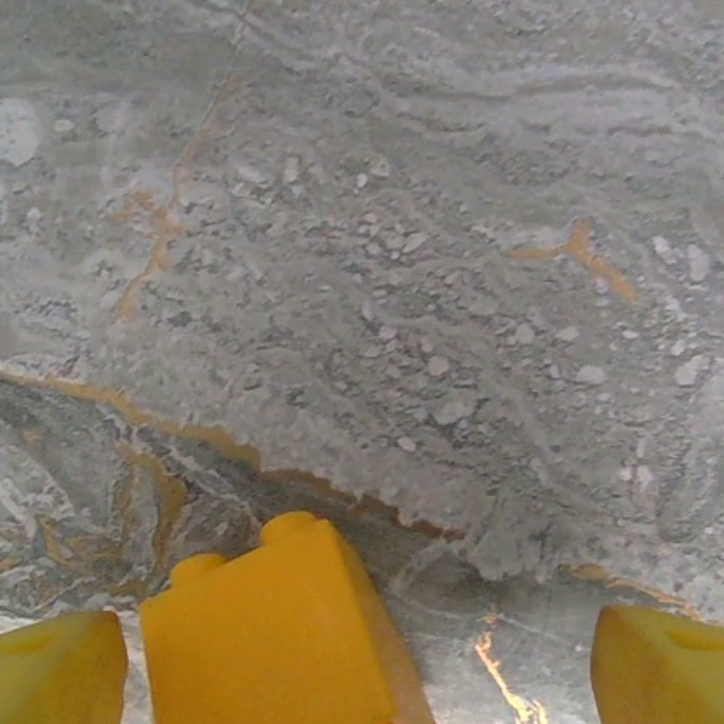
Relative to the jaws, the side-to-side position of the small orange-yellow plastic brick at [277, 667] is 0.010m left.
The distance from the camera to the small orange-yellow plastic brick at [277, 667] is 0.086m.
